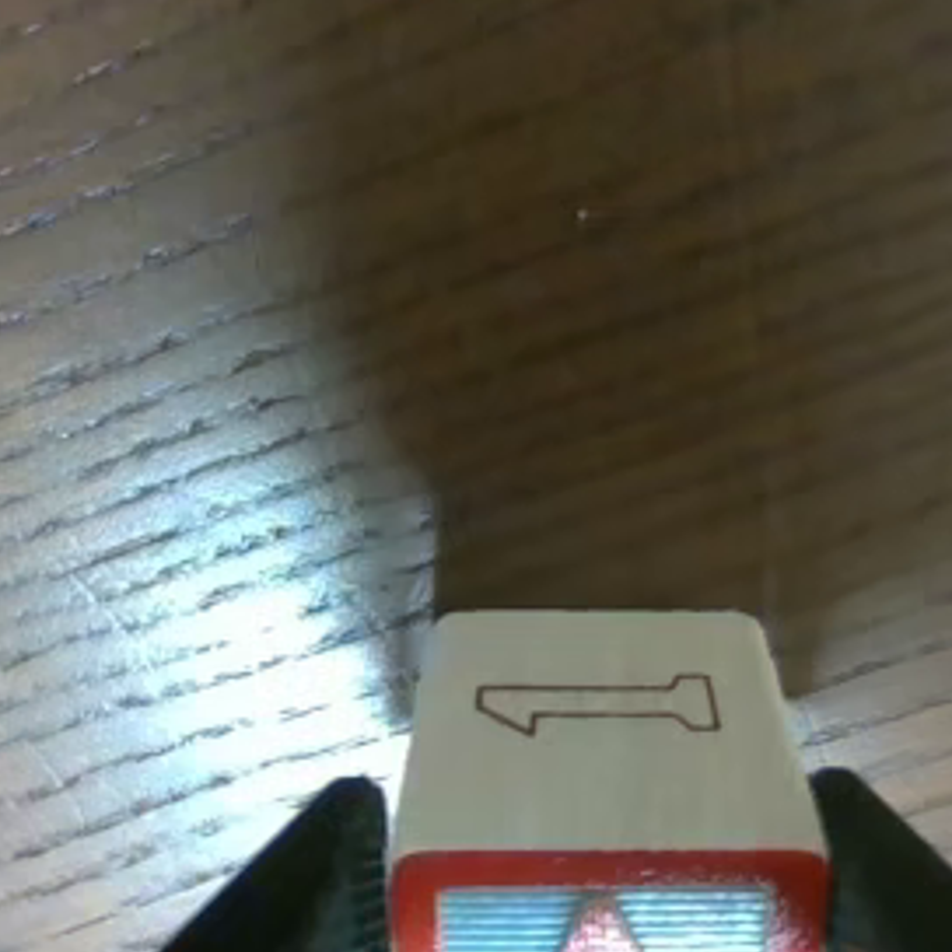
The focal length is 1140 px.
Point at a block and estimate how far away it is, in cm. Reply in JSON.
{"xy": [607, 831], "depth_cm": 7.5}
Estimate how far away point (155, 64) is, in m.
0.082
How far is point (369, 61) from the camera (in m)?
0.082
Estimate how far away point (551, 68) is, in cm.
8.3
